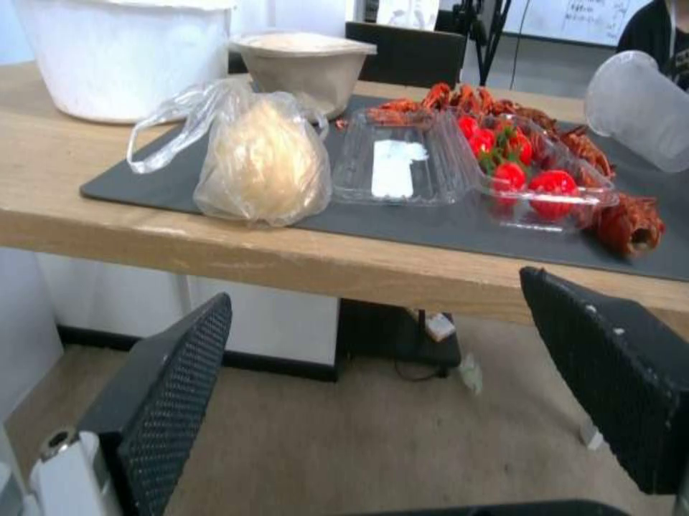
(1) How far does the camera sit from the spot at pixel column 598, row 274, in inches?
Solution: Roughly 8.8 in from the viewpoint.
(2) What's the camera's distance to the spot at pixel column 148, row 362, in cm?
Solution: 8.1 cm from the camera.
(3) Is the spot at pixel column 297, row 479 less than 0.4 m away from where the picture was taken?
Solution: nope
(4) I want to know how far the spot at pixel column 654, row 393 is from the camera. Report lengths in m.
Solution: Depth: 0.068 m.
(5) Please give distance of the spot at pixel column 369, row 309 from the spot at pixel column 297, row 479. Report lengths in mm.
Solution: Estimated: 543 mm.
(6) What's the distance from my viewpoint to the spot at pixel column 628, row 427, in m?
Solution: 0.076 m.
